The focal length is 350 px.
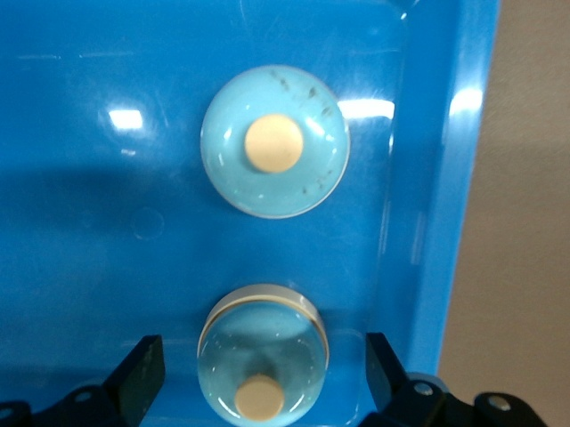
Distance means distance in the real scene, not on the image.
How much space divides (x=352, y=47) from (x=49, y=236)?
0.17m

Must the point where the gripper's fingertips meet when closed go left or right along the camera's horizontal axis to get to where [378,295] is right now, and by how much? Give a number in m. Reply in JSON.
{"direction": "right", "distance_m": 0.055}

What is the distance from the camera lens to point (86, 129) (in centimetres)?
15.7

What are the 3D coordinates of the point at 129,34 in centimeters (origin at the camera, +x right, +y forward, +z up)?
(-6.9, 14.9, 7.9)

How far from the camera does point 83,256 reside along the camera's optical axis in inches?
6.61

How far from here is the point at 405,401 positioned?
0.323 ft

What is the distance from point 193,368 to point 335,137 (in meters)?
0.14

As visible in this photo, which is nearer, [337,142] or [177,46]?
[337,142]

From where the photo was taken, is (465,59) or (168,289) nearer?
(465,59)

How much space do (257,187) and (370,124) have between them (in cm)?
6.5

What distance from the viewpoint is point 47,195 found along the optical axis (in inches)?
6.37

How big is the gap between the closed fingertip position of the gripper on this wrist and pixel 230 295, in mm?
27

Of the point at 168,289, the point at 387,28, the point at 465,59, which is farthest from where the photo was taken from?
the point at 168,289

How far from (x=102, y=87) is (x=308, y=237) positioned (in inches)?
4.56

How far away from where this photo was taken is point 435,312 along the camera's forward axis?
143 millimetres

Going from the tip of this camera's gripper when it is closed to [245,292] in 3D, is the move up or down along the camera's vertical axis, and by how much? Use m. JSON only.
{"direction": "up", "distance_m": 0.022}

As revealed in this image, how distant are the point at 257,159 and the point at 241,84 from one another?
3.1 centimetres

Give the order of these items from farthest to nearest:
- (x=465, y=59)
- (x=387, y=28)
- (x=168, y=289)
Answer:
1. (x=168, y=289)
2. (x=387, y=28)
3. (x=465, y=59)

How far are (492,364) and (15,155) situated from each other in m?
0.26

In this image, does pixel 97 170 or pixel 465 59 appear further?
pixel 97 170

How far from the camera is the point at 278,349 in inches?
5.68

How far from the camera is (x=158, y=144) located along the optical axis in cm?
15.8

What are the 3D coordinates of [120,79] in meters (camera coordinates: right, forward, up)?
(-0.074, 0.153, 0.061)

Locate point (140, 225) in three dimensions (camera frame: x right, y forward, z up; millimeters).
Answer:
(-71, 165, -5)

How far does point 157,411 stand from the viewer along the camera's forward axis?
184 mm

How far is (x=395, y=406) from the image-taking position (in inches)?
3.76

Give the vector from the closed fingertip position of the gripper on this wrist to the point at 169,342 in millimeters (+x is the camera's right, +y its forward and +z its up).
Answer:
(-50, 14, -6)
